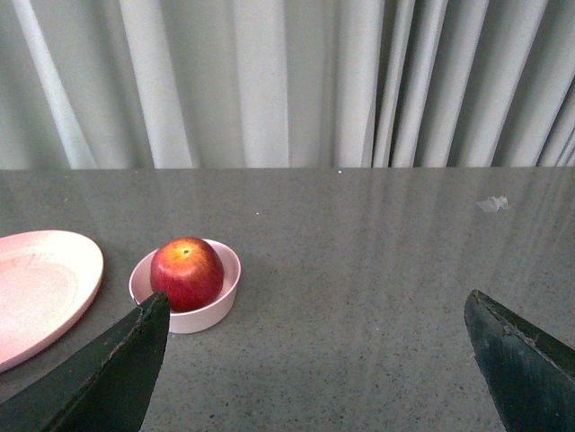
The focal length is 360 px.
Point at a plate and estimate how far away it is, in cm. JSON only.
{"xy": [50, 269], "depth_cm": 45.2}
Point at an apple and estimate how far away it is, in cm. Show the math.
Pixel: (186, 269)
Endpoints: (161, 246), (213, 301)
Size in the image = √((213 − 161)² + (301 − 246)²) = 76 px
Physical size ≈ 8.0 cm
Distance from the camera = focal length × physical size / size in the image = 360 × 8.0 / 76 = 37.9 cm
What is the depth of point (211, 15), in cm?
58.7
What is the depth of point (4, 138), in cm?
70.0
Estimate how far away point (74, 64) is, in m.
0.604
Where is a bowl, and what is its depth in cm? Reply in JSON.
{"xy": [192, 321], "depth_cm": 35.3}
